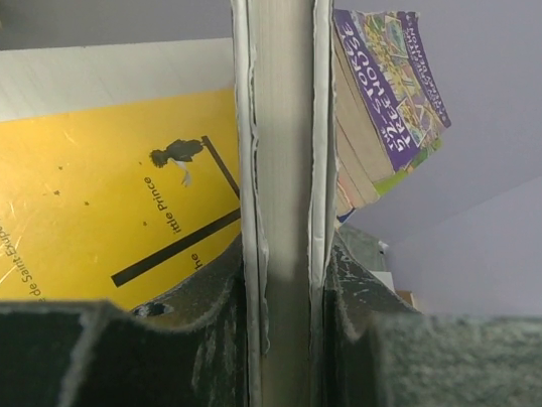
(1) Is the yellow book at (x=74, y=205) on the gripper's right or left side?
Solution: left
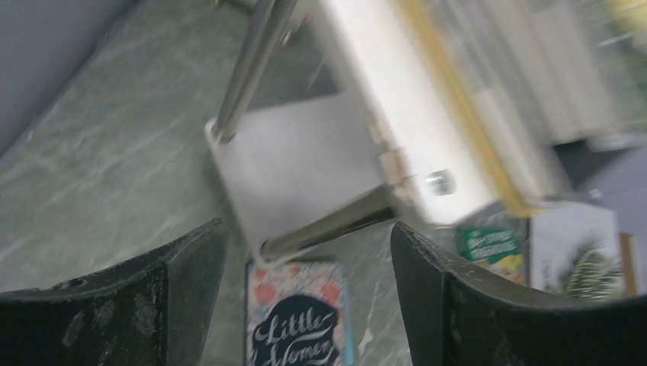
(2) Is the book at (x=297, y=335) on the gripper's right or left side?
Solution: left
